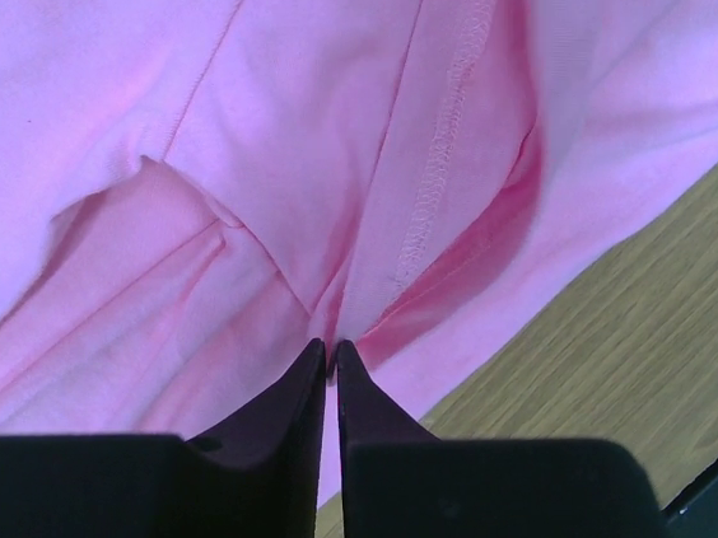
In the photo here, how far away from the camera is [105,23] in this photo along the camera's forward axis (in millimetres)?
123

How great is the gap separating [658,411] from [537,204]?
132 mm

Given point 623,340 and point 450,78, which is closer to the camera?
point 450,78

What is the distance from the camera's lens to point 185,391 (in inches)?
6.34

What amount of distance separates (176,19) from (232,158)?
0.118 feet

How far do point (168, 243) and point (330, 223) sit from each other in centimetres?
4.9

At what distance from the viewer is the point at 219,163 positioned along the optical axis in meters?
0.129

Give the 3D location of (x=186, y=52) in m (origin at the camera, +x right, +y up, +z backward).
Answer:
(-0.044, 0.055, -0.126)

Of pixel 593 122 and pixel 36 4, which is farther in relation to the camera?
pixel 593 122

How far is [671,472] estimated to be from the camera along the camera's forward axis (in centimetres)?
24.3

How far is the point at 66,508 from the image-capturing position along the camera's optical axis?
0.030 metres

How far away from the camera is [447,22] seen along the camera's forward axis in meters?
0.145

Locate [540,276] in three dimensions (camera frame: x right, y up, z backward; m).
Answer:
(0.065, -0.003, -0.181)

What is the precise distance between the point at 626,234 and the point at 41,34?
19.2cm

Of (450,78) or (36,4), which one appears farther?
(450,78)

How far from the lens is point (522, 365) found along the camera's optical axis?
0.202 m

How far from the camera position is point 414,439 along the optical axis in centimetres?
7.6

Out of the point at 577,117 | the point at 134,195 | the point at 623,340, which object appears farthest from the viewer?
the point at 623,340

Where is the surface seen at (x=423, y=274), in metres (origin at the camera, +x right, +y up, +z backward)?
(0.021, -0.002, -0.162)

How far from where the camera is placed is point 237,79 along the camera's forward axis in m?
0.129

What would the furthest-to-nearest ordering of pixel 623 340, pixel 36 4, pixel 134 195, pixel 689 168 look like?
pixel 623 340
pixel 689 168
pixel 134 195
pixel 36 4

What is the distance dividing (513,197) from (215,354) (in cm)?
11.0

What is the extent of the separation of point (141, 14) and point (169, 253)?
2.50 inches
